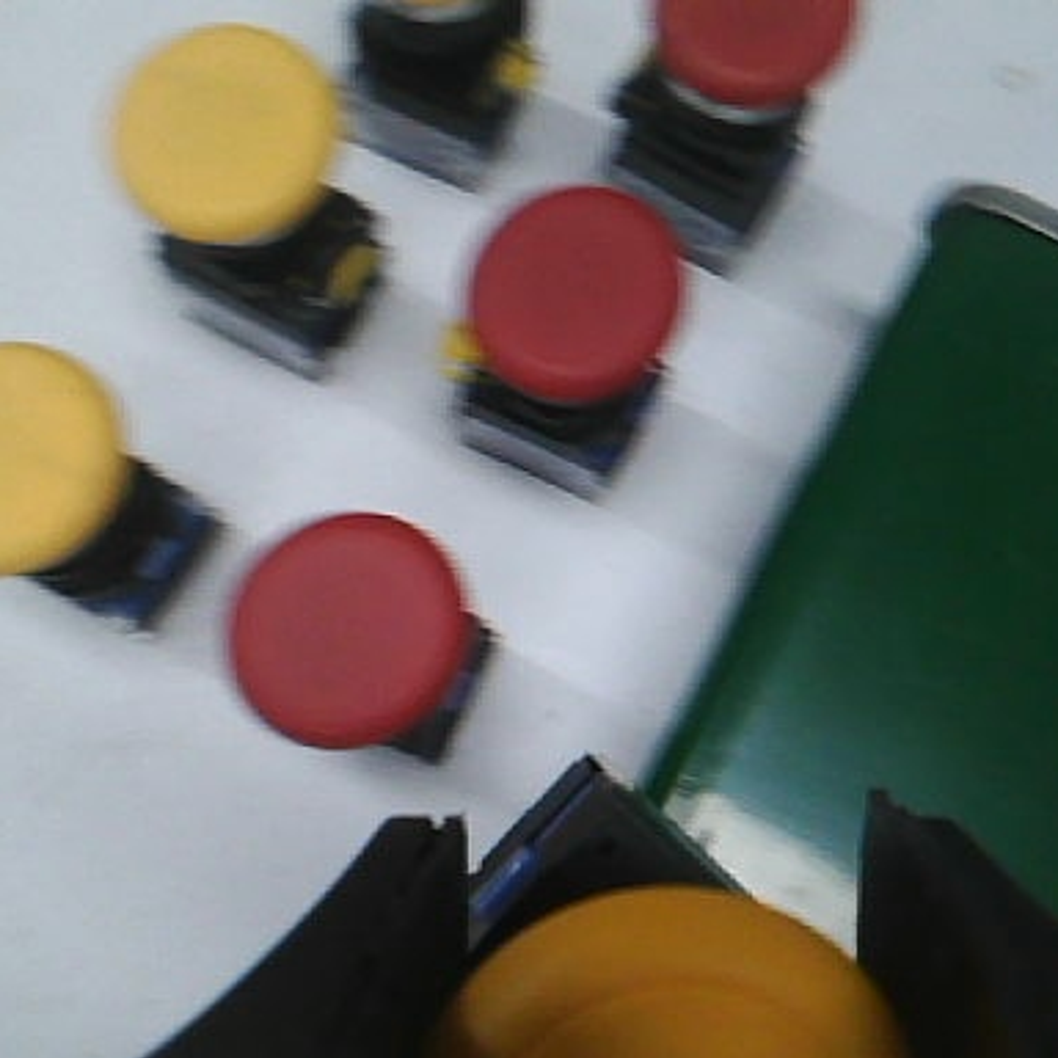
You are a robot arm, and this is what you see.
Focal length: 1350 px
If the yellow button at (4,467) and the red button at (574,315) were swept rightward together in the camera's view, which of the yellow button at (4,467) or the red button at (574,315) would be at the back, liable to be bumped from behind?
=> the yellow button
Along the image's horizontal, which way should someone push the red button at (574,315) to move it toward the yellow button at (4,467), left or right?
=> left
